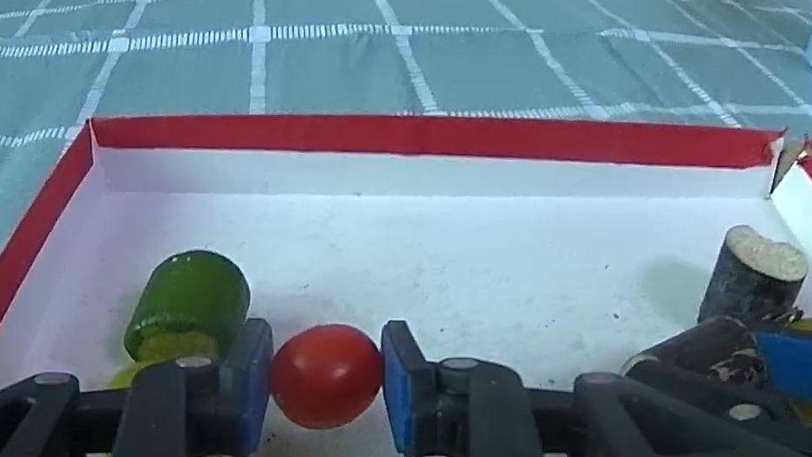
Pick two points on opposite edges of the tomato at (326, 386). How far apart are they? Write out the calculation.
Actual size ≈ 2.3 cm
Endpoints: (326, 325), (326, 428)
Apparent size = 428 − 325 = 103 px
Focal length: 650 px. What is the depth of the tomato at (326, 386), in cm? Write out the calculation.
Depth = focal length × actual size / apparent size = 650 × 2.3 / 103 = 14.5 cm
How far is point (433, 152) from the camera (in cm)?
25.5
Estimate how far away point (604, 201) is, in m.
0.258
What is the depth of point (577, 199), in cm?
25.9
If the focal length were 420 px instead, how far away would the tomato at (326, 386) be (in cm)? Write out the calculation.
Depth = focal length × actual size / apparent size = 420 × 2.3 / 103 = 9.4 cm
